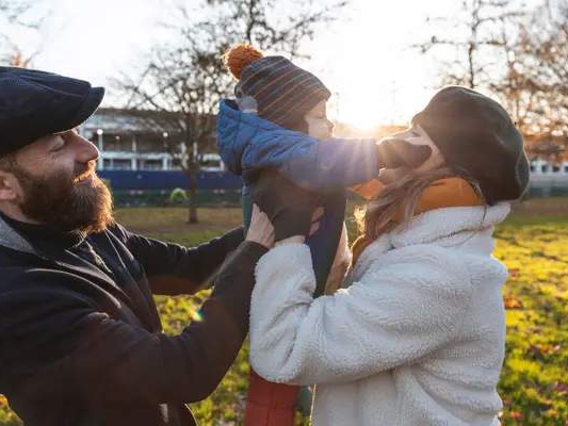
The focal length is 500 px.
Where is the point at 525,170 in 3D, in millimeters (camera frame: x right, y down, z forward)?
(763, -133, 1585)

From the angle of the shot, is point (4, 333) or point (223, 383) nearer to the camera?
point (4, 333)

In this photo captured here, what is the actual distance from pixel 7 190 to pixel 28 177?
0.27ft

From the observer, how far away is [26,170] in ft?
5.09

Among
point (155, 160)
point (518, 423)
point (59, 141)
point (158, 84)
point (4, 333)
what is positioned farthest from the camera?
point (155, 160)

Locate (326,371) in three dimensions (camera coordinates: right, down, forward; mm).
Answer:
(121, 448, 1409)

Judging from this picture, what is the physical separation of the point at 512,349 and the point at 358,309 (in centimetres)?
487

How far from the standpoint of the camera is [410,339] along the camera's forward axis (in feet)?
4.65

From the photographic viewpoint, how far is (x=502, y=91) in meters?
18.2

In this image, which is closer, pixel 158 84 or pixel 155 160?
pixel 158 84

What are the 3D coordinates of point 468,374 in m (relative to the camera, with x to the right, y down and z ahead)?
(0.57, 0.50, 1.54)

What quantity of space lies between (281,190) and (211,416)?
3023 mm

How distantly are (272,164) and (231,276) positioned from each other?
39 centimetres

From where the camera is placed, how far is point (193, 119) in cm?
1817

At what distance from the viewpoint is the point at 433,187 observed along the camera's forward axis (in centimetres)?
153

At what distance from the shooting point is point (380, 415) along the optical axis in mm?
1555

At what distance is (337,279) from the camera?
197cm

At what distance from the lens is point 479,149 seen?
1501 millimetres

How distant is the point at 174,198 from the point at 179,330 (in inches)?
1011

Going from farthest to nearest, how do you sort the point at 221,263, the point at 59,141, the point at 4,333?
the point at 221,263, the point at 59,141, the point at 4,333

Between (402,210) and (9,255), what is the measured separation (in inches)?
48.2

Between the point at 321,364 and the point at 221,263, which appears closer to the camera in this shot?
the point at 321,364

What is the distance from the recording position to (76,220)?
1.65m
